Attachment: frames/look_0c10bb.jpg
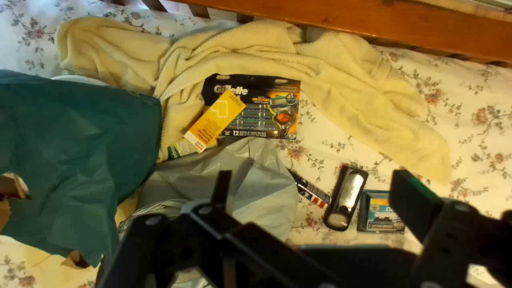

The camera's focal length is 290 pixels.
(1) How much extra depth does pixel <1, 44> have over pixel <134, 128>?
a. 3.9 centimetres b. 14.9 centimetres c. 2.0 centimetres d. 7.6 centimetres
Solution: b
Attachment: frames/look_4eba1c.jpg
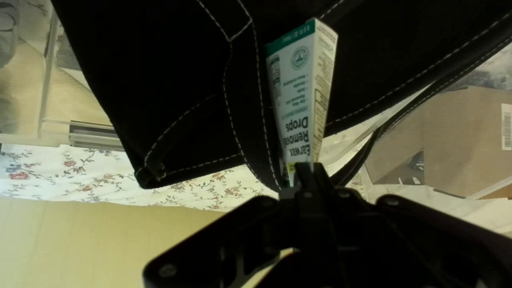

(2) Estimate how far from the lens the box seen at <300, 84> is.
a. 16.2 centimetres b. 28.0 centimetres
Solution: a
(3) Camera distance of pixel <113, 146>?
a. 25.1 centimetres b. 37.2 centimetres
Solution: a
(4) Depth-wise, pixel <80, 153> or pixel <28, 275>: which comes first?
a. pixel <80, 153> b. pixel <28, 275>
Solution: a
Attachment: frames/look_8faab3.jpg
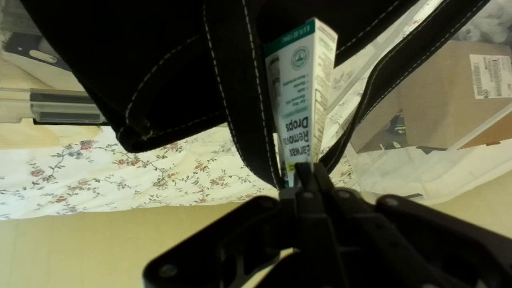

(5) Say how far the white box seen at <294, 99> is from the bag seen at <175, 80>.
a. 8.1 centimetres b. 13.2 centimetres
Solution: a
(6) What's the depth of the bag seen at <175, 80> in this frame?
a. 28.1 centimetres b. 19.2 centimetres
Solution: b
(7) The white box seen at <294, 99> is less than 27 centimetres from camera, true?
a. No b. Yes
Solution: b
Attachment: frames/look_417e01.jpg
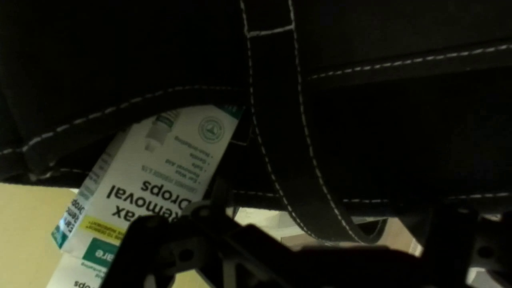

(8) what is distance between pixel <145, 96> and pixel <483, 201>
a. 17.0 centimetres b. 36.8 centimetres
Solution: a
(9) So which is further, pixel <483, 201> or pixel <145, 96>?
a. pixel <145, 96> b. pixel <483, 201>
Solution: b
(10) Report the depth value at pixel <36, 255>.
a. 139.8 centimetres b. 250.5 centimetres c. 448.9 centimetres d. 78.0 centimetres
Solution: d
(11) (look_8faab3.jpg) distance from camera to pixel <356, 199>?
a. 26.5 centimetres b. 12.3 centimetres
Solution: b
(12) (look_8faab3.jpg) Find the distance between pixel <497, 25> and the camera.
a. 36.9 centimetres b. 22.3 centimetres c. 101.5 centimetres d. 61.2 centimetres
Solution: d
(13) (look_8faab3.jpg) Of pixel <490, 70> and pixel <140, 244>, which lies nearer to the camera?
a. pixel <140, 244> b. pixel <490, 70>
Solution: b
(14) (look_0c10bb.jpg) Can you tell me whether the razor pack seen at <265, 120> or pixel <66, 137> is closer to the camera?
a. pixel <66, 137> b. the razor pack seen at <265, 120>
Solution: a
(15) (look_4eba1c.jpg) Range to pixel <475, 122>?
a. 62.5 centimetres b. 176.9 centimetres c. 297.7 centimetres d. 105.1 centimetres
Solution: a
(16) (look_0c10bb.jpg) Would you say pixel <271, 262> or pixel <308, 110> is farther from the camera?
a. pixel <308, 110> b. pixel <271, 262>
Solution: a
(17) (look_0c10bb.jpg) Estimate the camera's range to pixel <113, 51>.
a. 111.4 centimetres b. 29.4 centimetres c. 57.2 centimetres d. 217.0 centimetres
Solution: c
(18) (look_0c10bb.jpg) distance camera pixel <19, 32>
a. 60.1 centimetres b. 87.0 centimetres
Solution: a
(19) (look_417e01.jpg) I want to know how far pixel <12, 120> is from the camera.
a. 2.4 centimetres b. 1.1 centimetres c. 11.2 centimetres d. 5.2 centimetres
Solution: c
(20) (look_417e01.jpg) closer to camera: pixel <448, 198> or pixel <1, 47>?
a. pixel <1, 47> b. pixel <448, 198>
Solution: a
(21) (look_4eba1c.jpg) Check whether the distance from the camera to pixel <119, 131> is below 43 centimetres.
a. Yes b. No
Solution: a
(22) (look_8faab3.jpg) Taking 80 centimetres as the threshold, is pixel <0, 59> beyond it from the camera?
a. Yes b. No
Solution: b
